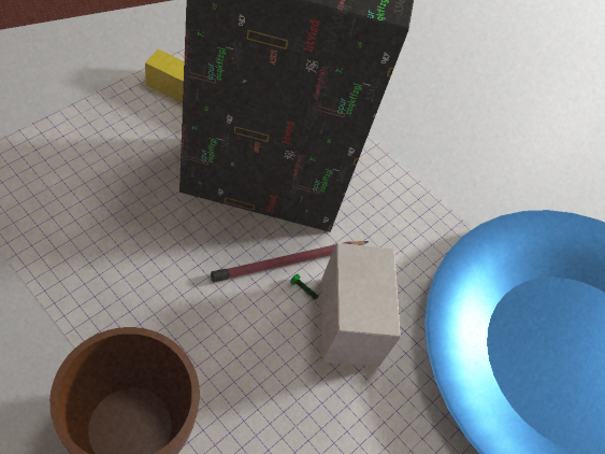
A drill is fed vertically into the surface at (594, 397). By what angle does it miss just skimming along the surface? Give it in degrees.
90
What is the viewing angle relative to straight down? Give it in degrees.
34
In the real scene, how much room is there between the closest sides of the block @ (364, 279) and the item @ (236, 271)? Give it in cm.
1.4
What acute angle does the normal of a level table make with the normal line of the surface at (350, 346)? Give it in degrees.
90
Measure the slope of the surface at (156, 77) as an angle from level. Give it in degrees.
90
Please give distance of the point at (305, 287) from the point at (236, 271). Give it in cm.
4.5
